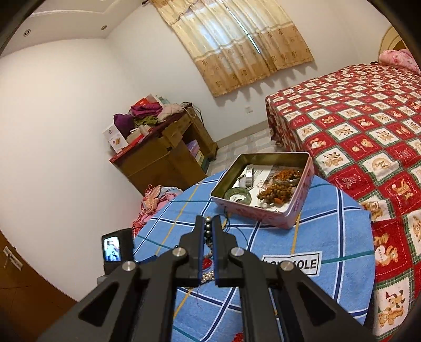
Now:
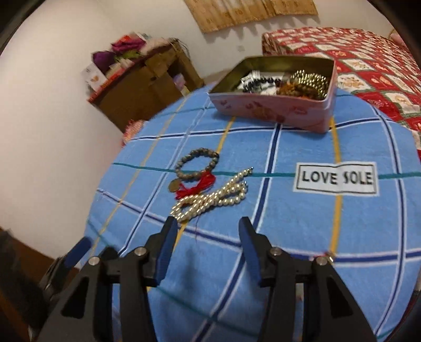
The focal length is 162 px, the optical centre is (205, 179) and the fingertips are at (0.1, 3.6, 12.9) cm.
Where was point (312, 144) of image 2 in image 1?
[278, 239]
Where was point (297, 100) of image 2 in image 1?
[267, 212]
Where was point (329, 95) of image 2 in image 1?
[291, 202]
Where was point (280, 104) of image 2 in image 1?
[257, 212]
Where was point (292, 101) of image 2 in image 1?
[264, 211]
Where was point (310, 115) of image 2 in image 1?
[277, 220]
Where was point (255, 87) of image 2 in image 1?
[246, 185]
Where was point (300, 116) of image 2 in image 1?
[271, 219]
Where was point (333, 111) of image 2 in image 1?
[302, 206]
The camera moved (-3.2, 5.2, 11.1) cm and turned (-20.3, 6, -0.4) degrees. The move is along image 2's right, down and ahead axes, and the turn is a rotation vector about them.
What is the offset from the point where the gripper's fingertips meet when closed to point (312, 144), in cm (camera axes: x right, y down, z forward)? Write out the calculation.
Match in image 1: (278, 239)
Lens distortion: too large to triangulate
Estimated depth ≈ 15.5 cm
Right of the camera ≈ 12.5 cm
Down from the camera ≈ -4.1 cm
From the fingertips = (right, down, depth) − fingertips = (12.5, -4.1, 15.5) − (0.1, 3.6, 12.9) = (12.4, -7.7, 2.6) cm
Would closing now pinch that exact spot? no
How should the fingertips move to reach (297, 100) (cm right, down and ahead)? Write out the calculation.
Match in image 1: (267, 212)
Lens distortion: too large to triangulate
Estimated depth ≈ 14.4 cm
Right of the camera ≈ 10.4 cm
Down from the camera ≈ -8.9 cm
From the fingertips = (right, down, depth) − fingertips = (10.4, -8.9, 14.4) − (0.1, 3.6, 12.9) = (10.3, -12.5, 1.5) cm
Would closing now pinch that exact spot? no
